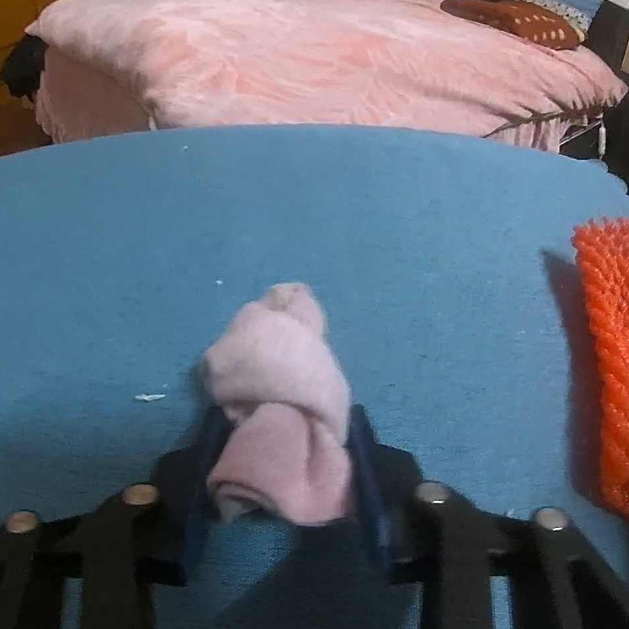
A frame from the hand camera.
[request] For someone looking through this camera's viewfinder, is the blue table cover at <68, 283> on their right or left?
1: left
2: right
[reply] 1
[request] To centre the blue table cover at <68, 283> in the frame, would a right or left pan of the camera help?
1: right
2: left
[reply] 2
